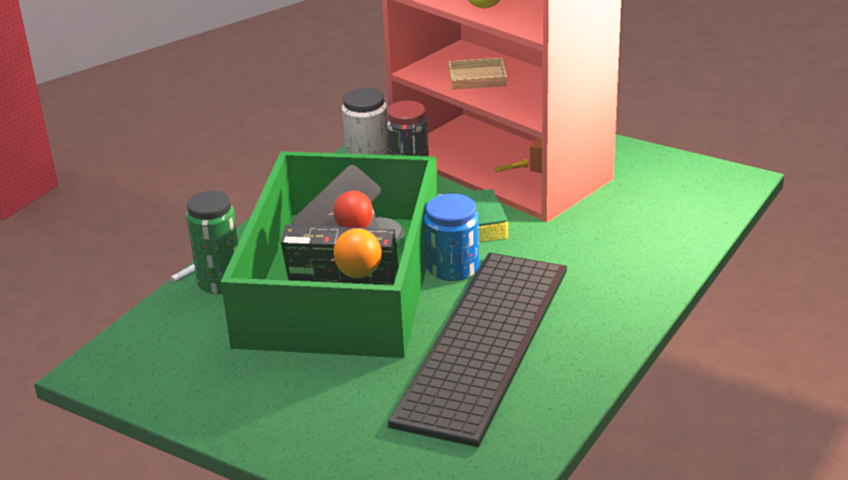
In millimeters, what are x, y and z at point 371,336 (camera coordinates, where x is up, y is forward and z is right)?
(-139, 1979, -76)

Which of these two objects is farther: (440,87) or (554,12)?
(440,87)

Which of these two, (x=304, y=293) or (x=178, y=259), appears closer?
(x=304, y=293)

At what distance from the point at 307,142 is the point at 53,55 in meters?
1.076

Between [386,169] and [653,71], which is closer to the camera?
[386,169]

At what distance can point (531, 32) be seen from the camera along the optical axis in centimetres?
215.7

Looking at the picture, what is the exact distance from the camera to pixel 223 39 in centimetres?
510.0

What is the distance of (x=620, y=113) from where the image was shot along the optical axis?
4.487 meters

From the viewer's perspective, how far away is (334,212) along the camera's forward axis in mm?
2110

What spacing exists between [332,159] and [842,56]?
302.3cm

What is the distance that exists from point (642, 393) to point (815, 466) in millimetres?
441

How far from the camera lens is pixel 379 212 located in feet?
7.558

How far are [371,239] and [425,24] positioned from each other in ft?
1.825

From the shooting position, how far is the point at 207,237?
208.4 cm

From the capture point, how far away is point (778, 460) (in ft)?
10.100

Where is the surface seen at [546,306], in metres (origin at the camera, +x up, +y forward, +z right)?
(-0.100, 2.065, 0.184)

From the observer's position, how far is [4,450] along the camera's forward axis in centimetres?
321.3

